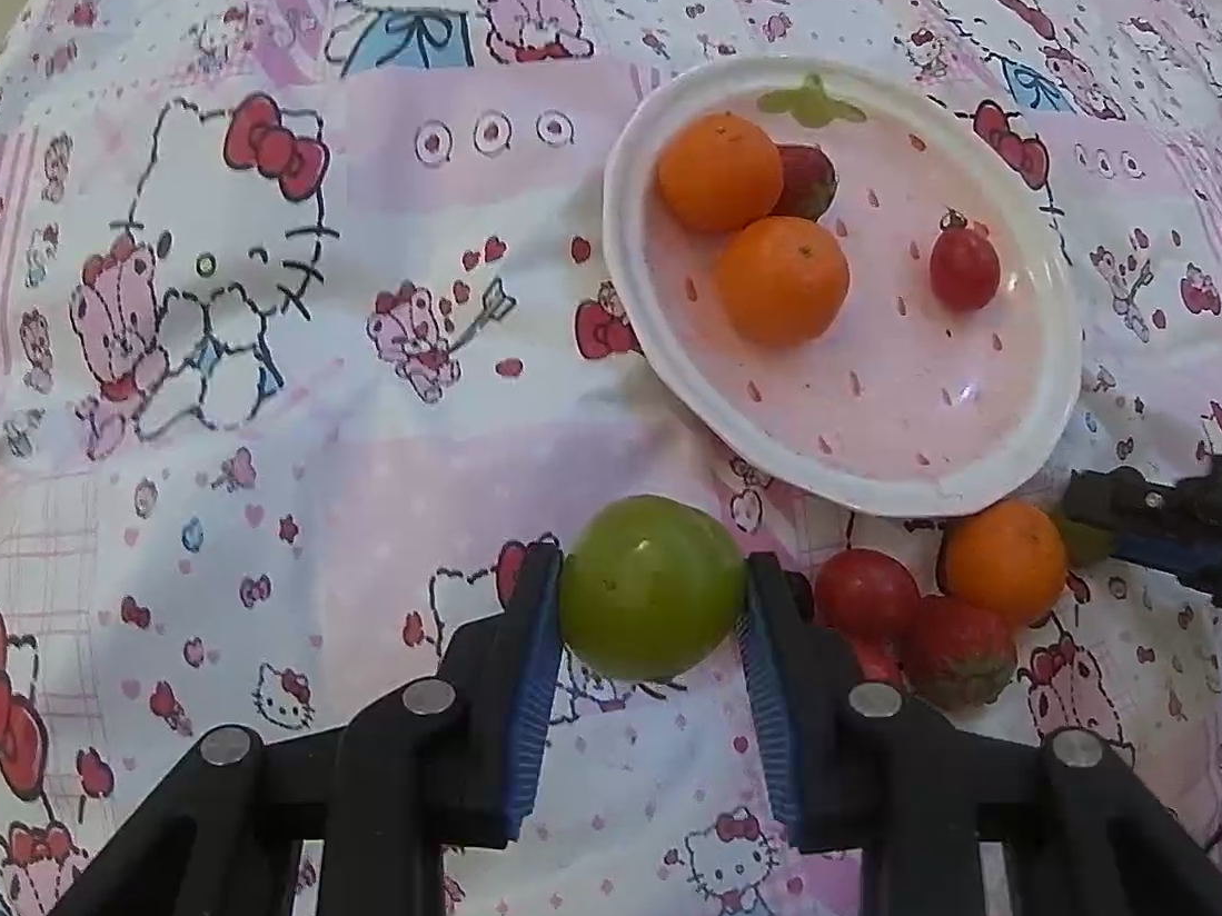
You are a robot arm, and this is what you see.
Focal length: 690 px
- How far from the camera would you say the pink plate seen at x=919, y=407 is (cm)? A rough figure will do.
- 24 cm
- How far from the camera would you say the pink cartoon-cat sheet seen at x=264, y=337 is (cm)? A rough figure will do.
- 19 cm
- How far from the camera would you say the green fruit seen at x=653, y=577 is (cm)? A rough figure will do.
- 10 cm
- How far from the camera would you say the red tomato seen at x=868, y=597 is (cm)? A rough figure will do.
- 19 cm
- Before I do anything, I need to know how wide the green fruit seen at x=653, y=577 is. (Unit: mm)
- 28 mm
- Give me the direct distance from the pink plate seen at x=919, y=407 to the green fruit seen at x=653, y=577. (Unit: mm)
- 176 mm
